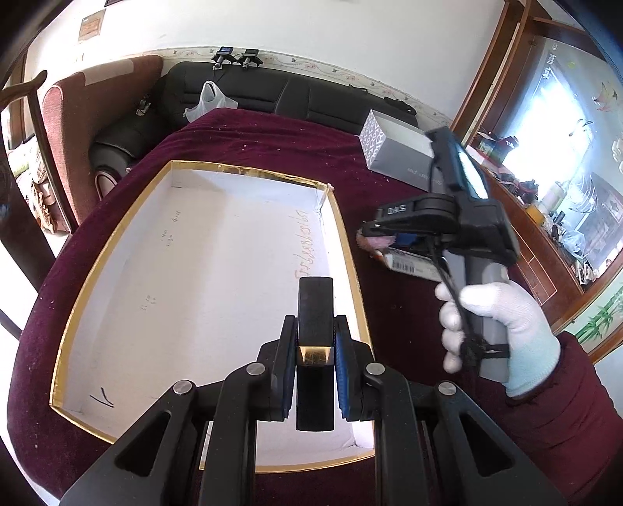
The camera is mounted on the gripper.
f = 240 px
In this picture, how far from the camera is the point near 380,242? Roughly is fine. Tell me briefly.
Somewhere near 279 mm.
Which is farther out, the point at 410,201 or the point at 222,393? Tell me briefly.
That would be the point at 410,201.
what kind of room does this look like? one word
home
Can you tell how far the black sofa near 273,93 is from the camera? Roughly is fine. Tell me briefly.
Maybe 1146 mm.
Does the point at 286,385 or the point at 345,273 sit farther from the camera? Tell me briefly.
The point at 345,273 is deeper.
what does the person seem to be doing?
handling a small item with hand-held grippers
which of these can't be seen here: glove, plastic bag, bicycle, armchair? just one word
bicycle
